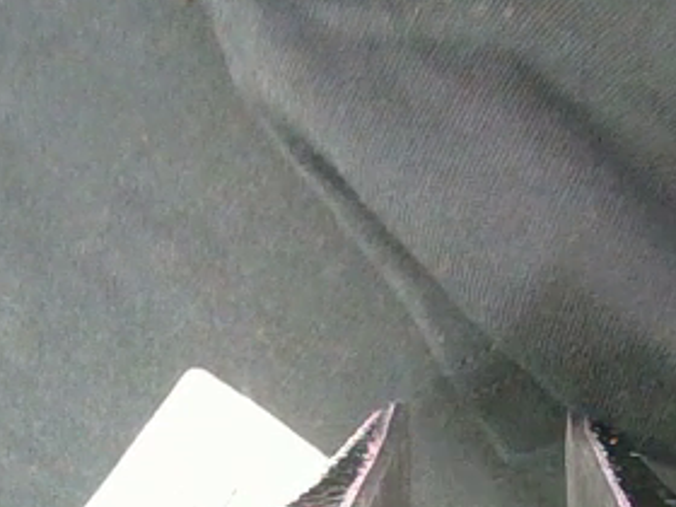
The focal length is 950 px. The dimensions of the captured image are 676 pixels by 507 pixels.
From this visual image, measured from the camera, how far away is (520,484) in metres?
0.163

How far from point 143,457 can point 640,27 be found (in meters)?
0.115

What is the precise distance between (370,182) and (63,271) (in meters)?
0.060

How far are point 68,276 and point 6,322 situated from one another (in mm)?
16

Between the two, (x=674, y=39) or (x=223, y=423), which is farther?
(x=223, y=423)

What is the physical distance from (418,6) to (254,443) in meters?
0.082

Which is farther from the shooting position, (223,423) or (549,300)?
(223,423)

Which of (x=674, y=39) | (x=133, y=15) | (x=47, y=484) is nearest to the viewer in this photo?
(x=674, y=39)

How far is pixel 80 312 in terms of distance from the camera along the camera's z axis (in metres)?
0.175

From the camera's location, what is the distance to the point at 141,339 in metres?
0.173

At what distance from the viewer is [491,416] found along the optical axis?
0.159 m

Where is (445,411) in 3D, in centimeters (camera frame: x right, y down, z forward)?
(1.9, 2.8, 16.3)

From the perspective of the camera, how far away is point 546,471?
0.529 ft

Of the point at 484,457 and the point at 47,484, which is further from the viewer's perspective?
the point at 47,484

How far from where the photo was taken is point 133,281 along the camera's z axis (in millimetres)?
170

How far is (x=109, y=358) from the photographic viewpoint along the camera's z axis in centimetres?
17.6

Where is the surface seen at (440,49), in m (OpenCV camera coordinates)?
(0.016, -0.030, 0.142)

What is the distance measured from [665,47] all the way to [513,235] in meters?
0.035

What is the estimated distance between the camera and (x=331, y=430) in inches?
6.64

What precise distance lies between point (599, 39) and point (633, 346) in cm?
4.6

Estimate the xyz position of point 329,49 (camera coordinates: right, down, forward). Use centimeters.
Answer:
(-0.1, -3.0, 14.5)

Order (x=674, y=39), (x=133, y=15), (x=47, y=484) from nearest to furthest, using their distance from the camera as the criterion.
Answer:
(x=674, y=39) < (x=133, y=15) < (x=47, y=484)

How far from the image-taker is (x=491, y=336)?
0.151 metres
